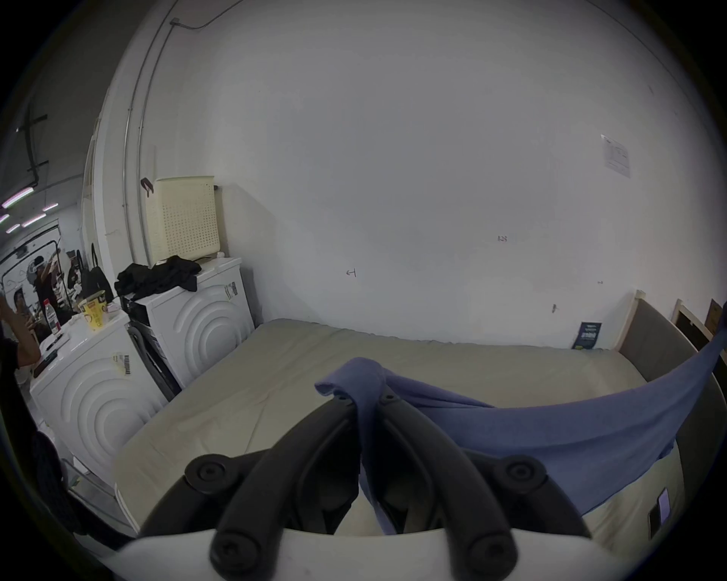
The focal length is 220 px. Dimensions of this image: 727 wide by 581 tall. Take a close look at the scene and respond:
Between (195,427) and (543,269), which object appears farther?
(543,269)

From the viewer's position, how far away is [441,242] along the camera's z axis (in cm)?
81.8

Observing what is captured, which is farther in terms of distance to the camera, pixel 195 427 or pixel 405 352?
pixel 405 352

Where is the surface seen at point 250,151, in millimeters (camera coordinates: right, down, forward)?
(-602, -751, 890)

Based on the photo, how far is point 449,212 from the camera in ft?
2.508

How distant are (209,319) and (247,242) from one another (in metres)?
0.496

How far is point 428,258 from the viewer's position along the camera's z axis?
0.858 meters

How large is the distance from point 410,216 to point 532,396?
2.704ft

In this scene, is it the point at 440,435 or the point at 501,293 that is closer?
the point at 440,435

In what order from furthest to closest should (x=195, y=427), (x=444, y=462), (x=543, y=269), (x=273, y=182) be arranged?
(x=273, y=182) → (x=543, y=269) → (x=195, y=427) → (x=444, y=462)

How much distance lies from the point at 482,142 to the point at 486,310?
2.319 ft

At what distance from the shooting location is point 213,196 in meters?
0.960

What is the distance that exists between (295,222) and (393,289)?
22.32 inches

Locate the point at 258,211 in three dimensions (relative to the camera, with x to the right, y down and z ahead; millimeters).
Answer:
(-559, -426, 1013)

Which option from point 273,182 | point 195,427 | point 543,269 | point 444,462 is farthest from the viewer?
point 273,182

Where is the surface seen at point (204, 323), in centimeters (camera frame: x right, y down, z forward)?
(-73.8, 14.7, 81.6)

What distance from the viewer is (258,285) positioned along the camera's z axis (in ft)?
3.945

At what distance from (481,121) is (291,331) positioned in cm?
123.6

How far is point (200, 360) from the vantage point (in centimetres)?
78.1

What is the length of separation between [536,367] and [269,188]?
1.466 m

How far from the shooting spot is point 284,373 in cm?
72.8

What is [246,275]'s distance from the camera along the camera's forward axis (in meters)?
1.204

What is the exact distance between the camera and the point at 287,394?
0.636m
